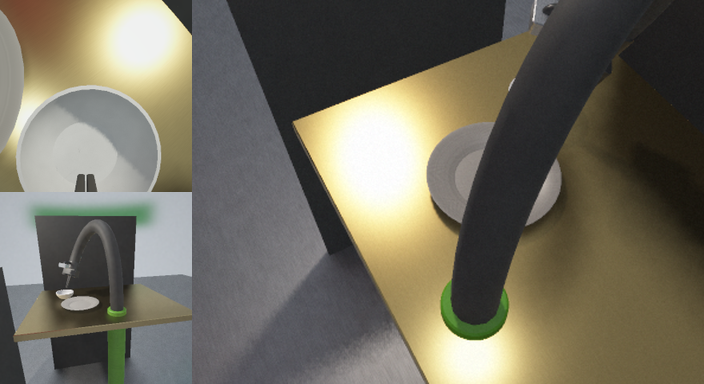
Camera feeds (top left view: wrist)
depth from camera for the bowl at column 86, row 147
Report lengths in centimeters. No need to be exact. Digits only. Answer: 19
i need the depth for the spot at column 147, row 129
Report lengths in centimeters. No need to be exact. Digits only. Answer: 17
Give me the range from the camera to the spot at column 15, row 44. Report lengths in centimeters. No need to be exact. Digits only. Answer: 18
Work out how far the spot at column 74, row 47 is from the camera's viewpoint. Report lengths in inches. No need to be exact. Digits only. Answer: 8
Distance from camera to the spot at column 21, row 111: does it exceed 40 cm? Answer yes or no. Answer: no
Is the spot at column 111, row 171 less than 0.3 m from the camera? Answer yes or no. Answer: yes
